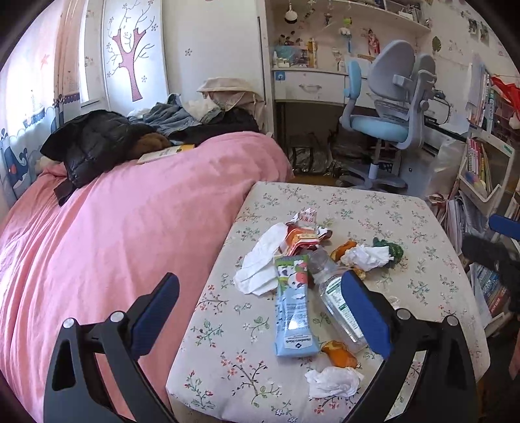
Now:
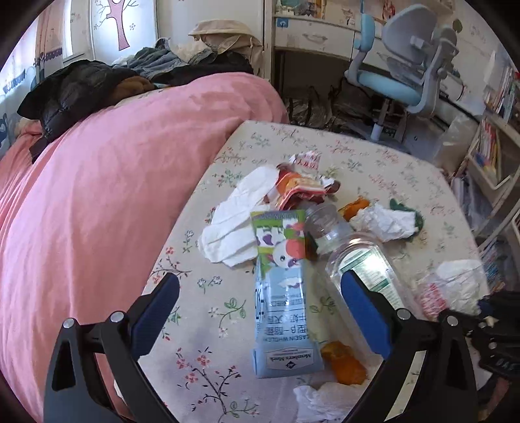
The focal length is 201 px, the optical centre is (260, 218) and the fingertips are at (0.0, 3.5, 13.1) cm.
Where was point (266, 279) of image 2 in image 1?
[283, 295]
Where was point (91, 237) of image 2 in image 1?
[148, 277]
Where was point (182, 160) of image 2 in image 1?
[212, 221]
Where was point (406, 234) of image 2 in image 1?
[382, 263]
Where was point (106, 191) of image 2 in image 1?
[155, 244]
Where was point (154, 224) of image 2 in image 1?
[197, 269]
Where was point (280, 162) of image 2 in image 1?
[288, 220]
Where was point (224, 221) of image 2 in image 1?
[251, 265]
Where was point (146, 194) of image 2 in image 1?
[189, 247]
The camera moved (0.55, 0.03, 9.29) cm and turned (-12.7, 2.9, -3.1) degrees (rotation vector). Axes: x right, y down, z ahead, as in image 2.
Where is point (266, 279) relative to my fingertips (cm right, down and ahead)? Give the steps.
Match in image 1: (283, 295)
Lens distortion: too large to triangulate
Depth by eye ≈ 12.4 cm
Right of the camera = (x - centre x) * depth / focal length = (266 - 260) * 12.4 / 201 = 0.4 cm
Down from the camera = (y - centre y) * depth / focal length = (279 - 218) * 12.4 / 201 = 3.8 cm
From the fingertips = (right, down, depth) - fingertips = (0.4, 3.8, 12.4) - (0.0, 3.5, 13.1) = (0.4, 0.3, -0.7) cm
Between the fingers? yes
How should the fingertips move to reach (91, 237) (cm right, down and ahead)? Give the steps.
Match in image 1: (148, 277)
Lens distortion: too large to triangulate
Depth by eye ≈ 15.8 cm
Right of the camera ≈ -18.2 cm
Down from the camera ≈ 2.0 cm
From the fingertips = (right, down, depth) - fingertips = (-18.2, 2.0, 15.8) - (0.0, 3.5, 13.1) = (-18.2, -1.5, 2.7) cm
Between the fingers? no
